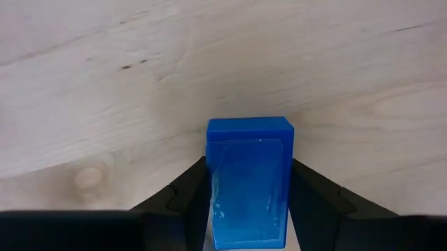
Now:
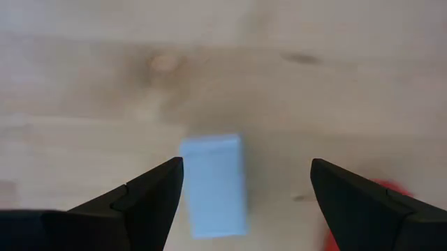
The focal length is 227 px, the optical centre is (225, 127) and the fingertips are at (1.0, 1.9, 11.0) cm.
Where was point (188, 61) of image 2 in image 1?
[111, 167]
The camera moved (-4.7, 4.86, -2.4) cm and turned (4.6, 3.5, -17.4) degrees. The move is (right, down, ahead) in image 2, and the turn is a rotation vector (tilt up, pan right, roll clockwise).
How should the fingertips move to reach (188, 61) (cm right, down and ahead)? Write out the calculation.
Same point in image 1: (111, 167)
Lens distortion: small
Without the rotation = (111, 167) rotated by (-4.6, -3.5, 17.4) degrees = (82, 147)
Parallax in x = 82 − 188 = -106 px
Pixels from centre = 82 − 225 = -143 px
Depth = (focal length × move right − pixels from centre × move ahead) ÷ parallax = (227 × (-4.7) − (-143) × (-2.4)) ÷ (-106) = (-1066.9 − 343.2) ÷ (-106) = -1410.1 ÷ (-106) = 13.3 cm
Right of the camera = (x − centre x) × depth ÷ focal length = (188 − 225) × 13.3 ÷ 227 = -2.2 cm
Down from the camera = (y − centre y) × depth ÷ focal length = (61 − 127) × 13.3 ÷ 227 = -3.9 cm
Offset = (right, down, depth) − fingertips = (-2.2, -3.9, 13.3) − (1.0, 1.9, 11.0) = (-3.2, -5.8, 2.3) cm
If I closed now, would that point be between the fingertips? no
